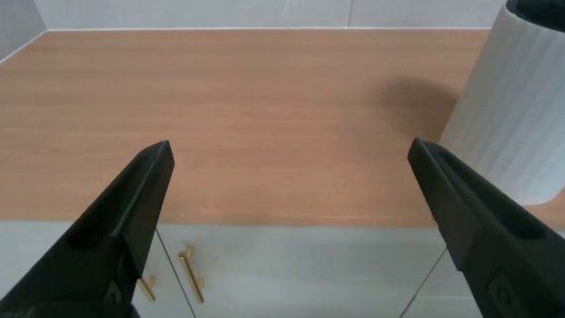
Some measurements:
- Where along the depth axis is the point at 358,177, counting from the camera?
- Roughly 16.5in from the viewpoint.
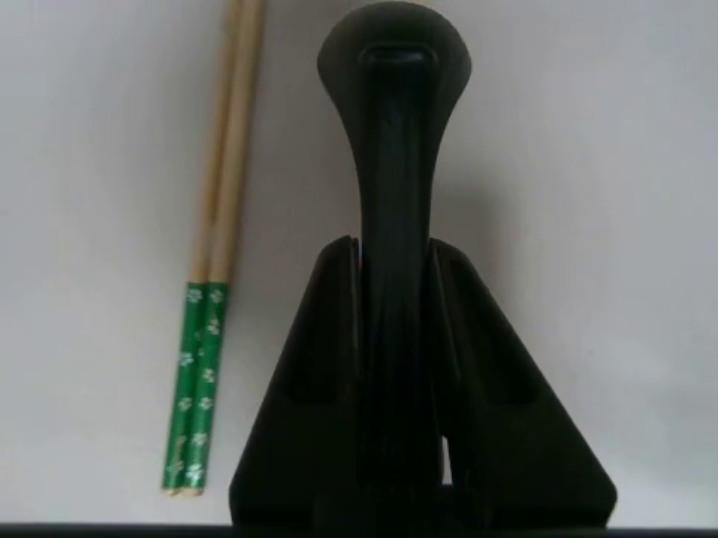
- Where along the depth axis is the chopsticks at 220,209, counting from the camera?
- Roughly 6.8in from the viewpoint.
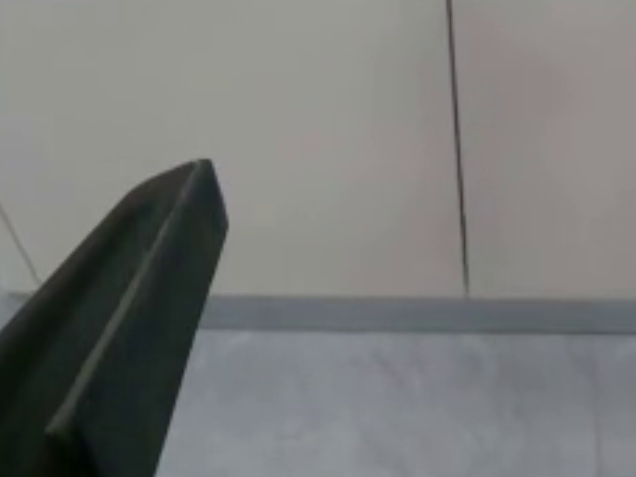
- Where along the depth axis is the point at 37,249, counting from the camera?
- Roughly 34.6in from the viewpoint.
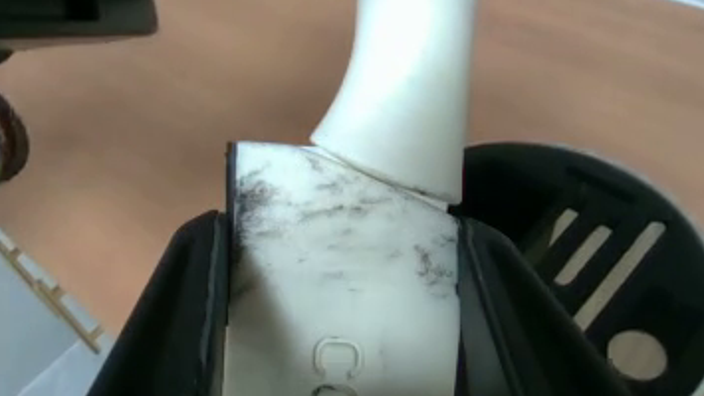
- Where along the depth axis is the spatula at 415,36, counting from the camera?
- Roughly 5.9in from the viewpoint.
